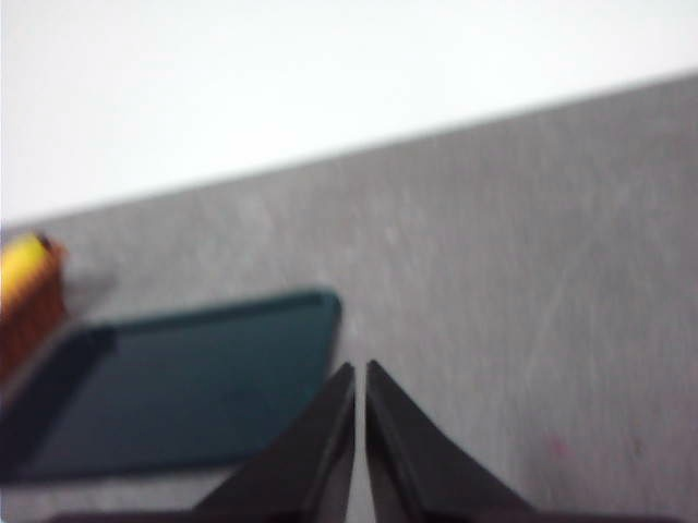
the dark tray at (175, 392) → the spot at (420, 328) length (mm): 188
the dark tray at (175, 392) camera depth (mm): 366
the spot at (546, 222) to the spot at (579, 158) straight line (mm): 142
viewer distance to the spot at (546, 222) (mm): 446
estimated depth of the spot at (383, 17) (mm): 634
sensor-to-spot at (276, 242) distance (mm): 549
